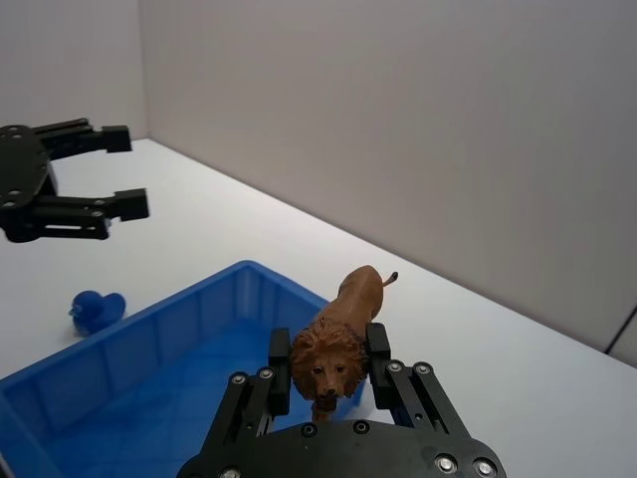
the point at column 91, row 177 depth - 68cm.
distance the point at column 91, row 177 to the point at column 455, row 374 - 65cm.
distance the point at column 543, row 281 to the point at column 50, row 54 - 88cm.
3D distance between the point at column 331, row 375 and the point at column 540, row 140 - 43cm.
